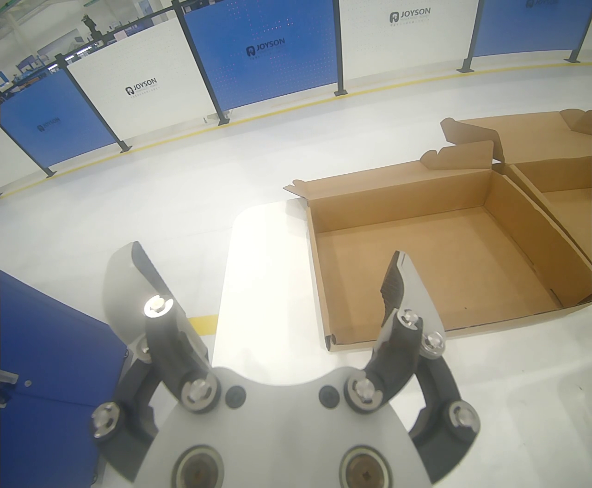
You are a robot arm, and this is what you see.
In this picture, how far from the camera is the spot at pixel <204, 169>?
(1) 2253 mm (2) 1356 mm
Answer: 1
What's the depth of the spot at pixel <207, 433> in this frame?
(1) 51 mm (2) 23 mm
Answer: 1
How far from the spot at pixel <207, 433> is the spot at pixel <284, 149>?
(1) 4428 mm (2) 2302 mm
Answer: 2
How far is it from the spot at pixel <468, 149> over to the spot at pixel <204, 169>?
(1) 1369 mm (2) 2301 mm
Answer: 2
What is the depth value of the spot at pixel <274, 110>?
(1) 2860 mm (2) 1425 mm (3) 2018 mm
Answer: 1
